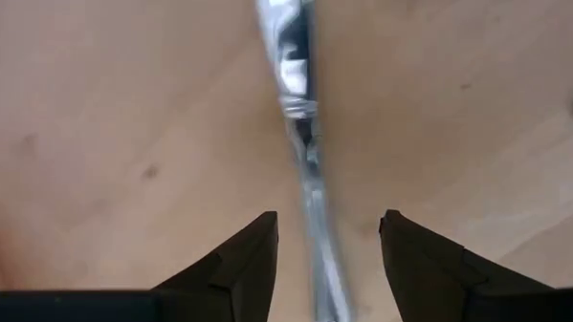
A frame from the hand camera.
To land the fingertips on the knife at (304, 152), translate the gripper one centimetre left, two centimetres up and two centimetres forward.
